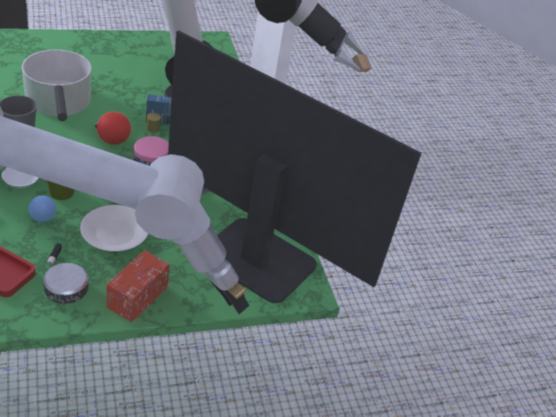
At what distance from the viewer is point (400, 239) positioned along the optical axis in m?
3.090

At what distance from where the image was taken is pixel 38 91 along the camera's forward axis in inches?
73.63

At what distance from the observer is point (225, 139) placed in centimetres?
150.7

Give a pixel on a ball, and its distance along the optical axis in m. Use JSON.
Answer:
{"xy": [42, 208], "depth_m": 1.588}

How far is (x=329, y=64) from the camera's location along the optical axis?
4078 mm

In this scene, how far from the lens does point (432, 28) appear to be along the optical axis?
181.15 inches

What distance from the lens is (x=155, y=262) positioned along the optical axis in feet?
4.891

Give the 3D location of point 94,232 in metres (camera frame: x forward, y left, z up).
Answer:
(1.617, 0.396, -0.051)

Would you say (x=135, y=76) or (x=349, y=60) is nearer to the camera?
(x=349, y=60)

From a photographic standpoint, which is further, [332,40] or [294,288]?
[332,40]

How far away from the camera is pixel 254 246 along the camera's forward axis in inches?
61.95

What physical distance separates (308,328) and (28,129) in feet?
5.641

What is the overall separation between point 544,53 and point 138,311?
3.731 meters

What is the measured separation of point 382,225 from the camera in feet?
4.519

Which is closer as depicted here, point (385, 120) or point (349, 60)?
point (349, 60)

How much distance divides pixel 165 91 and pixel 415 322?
1.318m

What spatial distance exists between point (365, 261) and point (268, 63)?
5.502ft

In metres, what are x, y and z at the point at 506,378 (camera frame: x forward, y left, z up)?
(2.624, -0.800, -0.593)

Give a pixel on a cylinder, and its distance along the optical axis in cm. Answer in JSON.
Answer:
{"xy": [153, 122], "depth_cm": 190.5}
